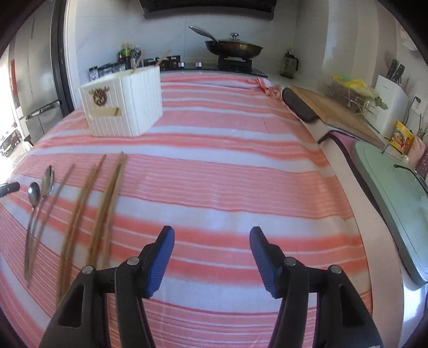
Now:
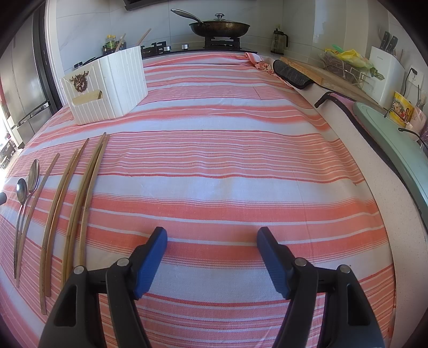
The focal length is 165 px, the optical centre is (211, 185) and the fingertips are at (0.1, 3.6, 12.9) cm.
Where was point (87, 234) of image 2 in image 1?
[110, 250]
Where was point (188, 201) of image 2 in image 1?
[201, 229]
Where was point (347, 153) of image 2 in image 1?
[340, 190]
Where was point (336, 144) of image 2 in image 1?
[332, 181]
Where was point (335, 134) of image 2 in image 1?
[333, 170]
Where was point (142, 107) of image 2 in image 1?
[158, 129]
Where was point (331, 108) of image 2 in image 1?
[331, 146]
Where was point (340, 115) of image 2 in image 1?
[339, 154]
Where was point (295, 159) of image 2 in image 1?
[294, 196]
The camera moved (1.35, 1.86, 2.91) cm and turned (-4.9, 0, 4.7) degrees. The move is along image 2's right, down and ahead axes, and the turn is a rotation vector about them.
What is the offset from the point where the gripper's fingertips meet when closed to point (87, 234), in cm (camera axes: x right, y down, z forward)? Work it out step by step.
Same point in image 1: (110, 250)
Lens distortion: too large to triangulate
Depth ~ 11.5 cm
Right of the camera ~ -11.4 cm
Down from the camera ~ 4.5 cm
From the fingertips = (right, down, depth) - fingertips = (-11.4, 4.5, 11.5) - (0.1, 3.6, 12.9) = (-11.5, 0.9, -1.4) cm
If I closed now, would that point be between the fingertips? no
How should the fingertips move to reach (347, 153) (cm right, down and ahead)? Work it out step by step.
Same point in image 1: (340, 190)
Lens distortion: too large to triangulate
Depth ~ 16.1 cm
Right of the camera ~ 18.1 cm
Down from the camera ~ -4.2 cm
From the fingertips = (right, down, depth) - fingertips = (18.1, -4.2, 16.1) - (0.1, 3.6, 12.9) = (18.0, -7.8, 3.2) cm
If I closed now, would that point be between the fingertips? no
